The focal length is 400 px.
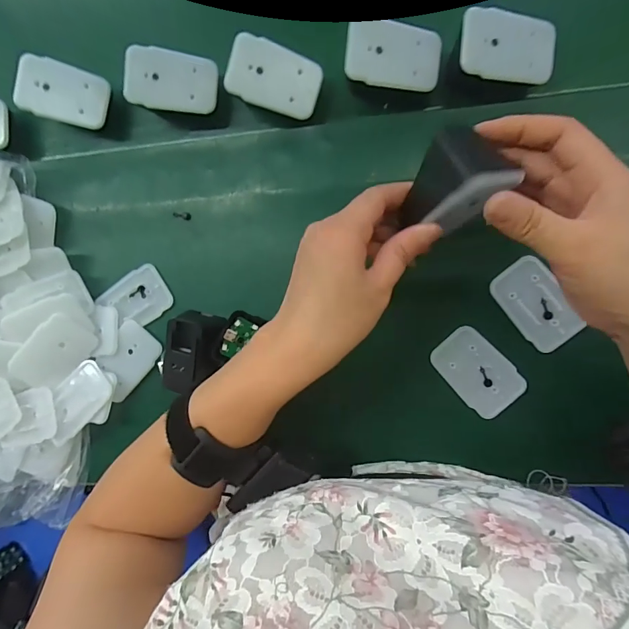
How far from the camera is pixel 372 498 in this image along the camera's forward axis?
0.205 m

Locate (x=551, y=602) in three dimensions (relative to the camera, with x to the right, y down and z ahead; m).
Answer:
(0.094, 0.114, 0.159)

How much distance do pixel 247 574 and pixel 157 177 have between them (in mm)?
301

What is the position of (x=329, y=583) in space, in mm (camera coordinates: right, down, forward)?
(6, 113, 169)

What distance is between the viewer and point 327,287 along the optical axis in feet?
0.713

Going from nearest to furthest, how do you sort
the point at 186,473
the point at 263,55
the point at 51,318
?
the point at 186,473
the point at 263,55
the point at 51,318

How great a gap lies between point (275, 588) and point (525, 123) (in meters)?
0.263

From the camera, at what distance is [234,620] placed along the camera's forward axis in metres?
0.173

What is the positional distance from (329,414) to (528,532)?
6.74 inches

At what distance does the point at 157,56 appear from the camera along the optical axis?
30.7 cm

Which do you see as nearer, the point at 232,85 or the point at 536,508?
the point at 536,508

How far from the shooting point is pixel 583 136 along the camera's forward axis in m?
0.211

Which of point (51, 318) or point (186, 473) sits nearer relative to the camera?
point (186, 473)

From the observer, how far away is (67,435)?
0.339 metres

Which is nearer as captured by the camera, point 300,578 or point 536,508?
point 300,578

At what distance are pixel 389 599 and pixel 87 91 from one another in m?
0.401

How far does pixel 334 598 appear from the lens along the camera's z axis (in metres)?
0.165

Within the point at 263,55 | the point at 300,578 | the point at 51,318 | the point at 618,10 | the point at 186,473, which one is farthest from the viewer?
the point at 618,10

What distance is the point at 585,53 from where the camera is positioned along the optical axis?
1.810 feet

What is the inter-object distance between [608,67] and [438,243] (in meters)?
0.459

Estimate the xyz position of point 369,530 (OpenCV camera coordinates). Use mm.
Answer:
(27, 105, 196)

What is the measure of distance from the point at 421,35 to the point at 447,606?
34.5 centimetres

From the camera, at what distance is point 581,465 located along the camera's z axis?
0.306 m
